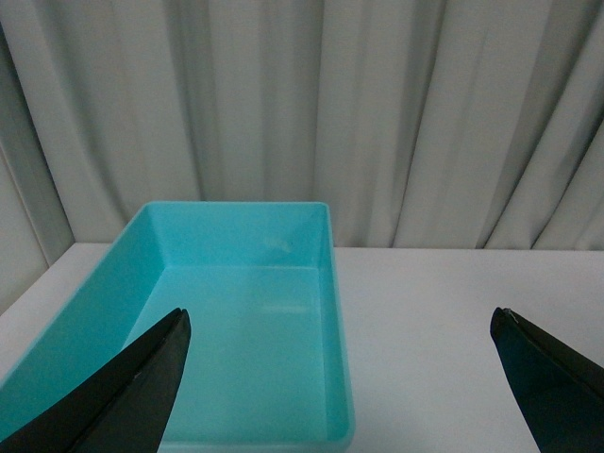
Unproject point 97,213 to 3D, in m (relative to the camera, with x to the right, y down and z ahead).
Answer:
(-0.303, -0.027, 0.556)

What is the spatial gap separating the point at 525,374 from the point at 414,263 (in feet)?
1.581

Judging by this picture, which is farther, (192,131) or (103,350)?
(192,131)

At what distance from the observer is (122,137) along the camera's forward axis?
49.2 cm

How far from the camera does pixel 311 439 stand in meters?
0.325

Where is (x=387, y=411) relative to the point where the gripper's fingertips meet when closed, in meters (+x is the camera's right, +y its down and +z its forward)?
(0.072, 0.147, 0.250)

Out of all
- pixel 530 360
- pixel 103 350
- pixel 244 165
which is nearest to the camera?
pixel 530 360

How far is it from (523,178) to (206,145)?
0.431m

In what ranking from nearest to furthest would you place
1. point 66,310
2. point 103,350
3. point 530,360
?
1. point 530,360
2. point 66,310
3. point 103,350

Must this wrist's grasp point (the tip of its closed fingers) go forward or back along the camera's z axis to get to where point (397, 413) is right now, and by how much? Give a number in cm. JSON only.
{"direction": "forward", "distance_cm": 24.8}

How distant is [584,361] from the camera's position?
78mm

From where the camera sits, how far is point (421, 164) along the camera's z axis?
49.6 centimetres

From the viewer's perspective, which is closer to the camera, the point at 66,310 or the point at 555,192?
the point at 66,310

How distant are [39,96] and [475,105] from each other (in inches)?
20.67

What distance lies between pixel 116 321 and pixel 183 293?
100mm

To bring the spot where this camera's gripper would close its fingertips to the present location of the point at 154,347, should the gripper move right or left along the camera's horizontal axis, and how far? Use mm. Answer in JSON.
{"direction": "left", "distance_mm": 41}

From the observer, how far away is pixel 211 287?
0.497 m

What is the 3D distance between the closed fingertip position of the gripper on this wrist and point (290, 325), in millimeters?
351

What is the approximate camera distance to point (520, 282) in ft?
1.714

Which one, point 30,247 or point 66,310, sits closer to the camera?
point 66,310

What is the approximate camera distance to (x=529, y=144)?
49.1cm

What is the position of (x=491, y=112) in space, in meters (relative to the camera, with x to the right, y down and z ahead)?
(0.227, -0.143, 0.449)

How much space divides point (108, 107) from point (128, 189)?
11.8 cm

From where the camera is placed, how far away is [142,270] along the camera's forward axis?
0.459 metres

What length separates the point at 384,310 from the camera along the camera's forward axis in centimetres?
46.8

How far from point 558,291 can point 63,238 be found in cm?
71.5

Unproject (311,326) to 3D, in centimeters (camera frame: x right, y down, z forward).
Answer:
(1.2, 11.0, 44.0)
